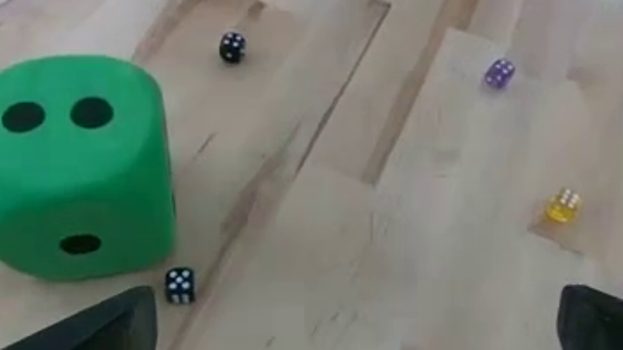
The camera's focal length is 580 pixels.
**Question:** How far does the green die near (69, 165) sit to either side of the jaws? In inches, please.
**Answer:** 4.1 in to the left

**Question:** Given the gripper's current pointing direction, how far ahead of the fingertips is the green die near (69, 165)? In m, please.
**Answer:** 0.119 m

